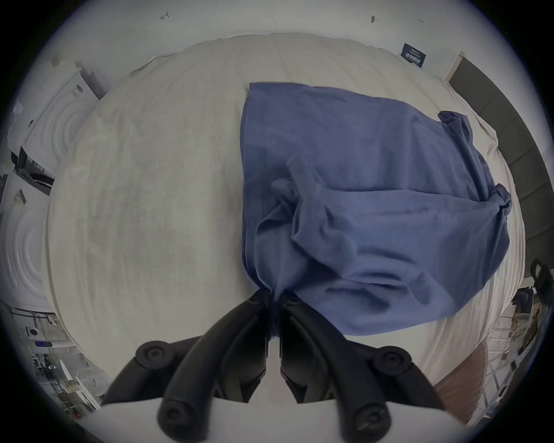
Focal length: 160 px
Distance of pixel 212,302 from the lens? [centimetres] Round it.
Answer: 13cm
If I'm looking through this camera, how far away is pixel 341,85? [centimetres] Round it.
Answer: 20cm
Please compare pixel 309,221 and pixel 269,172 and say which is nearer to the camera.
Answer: pixel 309,221
